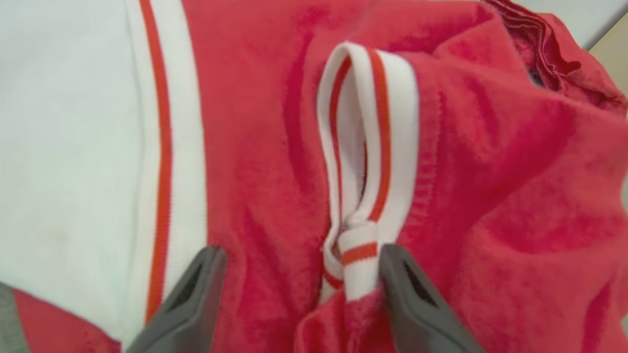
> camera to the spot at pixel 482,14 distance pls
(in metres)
About 0.141 m
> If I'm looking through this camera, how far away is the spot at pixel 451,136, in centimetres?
About 11.0 cm
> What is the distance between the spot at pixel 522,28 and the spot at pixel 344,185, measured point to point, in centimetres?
About 36.7 cm
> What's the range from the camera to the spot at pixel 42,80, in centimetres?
About 10.4 cm
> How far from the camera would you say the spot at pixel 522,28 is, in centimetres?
About 39.4 cm
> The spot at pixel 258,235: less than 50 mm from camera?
No
